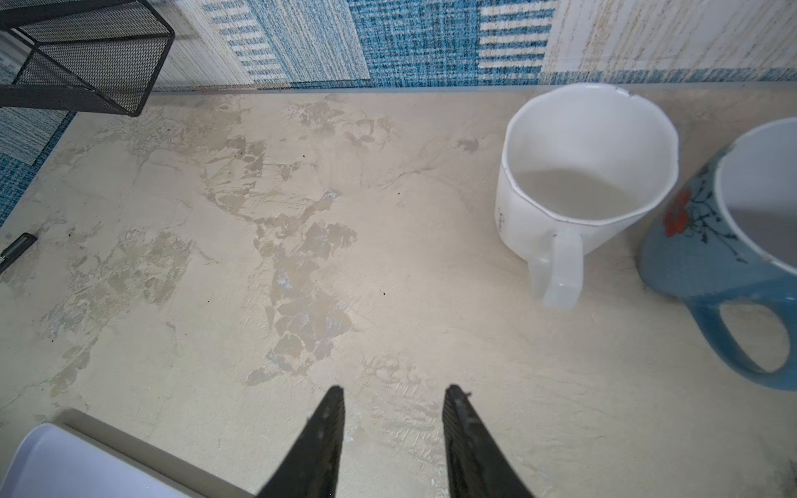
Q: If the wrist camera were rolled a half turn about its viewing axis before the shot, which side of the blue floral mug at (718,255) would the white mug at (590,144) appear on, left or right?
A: right
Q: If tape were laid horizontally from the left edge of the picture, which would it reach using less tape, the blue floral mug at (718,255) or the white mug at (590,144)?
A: the white mug
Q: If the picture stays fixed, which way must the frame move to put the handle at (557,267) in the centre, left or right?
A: right
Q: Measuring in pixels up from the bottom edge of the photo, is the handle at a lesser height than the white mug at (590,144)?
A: yes
